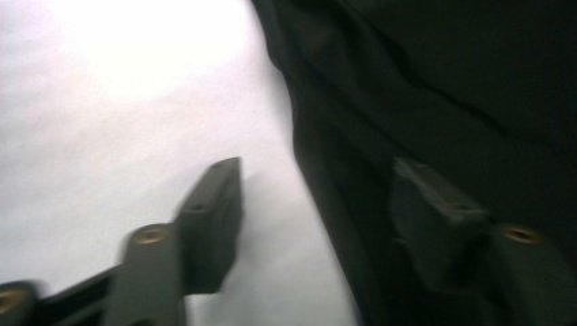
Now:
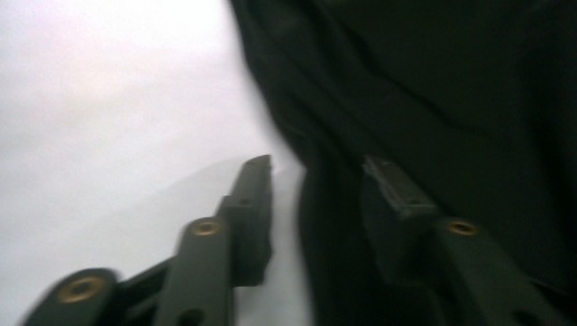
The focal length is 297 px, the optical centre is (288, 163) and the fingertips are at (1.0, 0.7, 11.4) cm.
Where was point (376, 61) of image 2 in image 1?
[416, 71]
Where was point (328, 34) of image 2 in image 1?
[363, 46]
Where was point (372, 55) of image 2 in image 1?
[411, 64]
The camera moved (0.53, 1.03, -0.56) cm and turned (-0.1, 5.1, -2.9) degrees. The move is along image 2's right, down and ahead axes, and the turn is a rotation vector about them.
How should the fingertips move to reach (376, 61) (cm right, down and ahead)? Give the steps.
Same point in image 1: (416, 71)
Lens distortion: small
With the camera's turn undone = (416, 71) rotated by (0.1, -5.1, 2.9) degrees = (390, 79)
Parallax in y = 79 - 61 = 18 px
Pixels from centre = 79 - 163 = -84 px
Depth = (focal length * move down - pixels from centre * move ahead) / parallax = (297 * 1.03 - (-84) * (-0.56)) / 18 = (305.91 - 47.04) / 18 = 258.87 / 18 = 14.4 cm
Right of the camera = (x - centre x) * depth / focal length = (376 - 288) * 14.4 / 297 = 4.3 cm
Down from the camera = (y - centre y) * depth / focal length = (61 - 163) * 14.4 / 297 = -4.9 cm
From the fingertips = (right, down, depth) - fingertips = (4.3, -4.9, 14.4) - (1.0, 0.7, 11.4) = (3.3, -5.6, 3.0) cm
Would the fingertips close on that exact spot? no
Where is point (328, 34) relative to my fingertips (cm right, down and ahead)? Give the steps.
Same point in image 1: (363, 46)
Lens distortion: small
With the camera's turn undone = (363, 46) rotated by (0.1, -5.1, 2.9) degrees = (341, 51)
Parallax in y = 51 - 34 = 17 px
Pixels from centre = 51 - 163 = -112 px
Depth = (focal length * move down - pixels from centre * move ahead) / parallax = (297 * 1.03 - (-112) * (-0.56)) / 17 = (305.91 - 62.72) / 17 = 243.19 / 17 = 14.3 cm
Right of the camera = (x - centre x) * depth / focal length = (328 - 288) * 14.3 / 297 = 1.9 cm
Down from the camera = (y - centre y) * depth / focal length = (34 - 163) * 14.3 / 297 = -6.2 cm
From the fingertips = (right, down, depth) - fingertips = (1.9, -6.2, 14.3) - (1.0, 0.7, 11.4) = (0.9, -6.9, 2.9) cm
Would the fingertips close on that exact spot? no
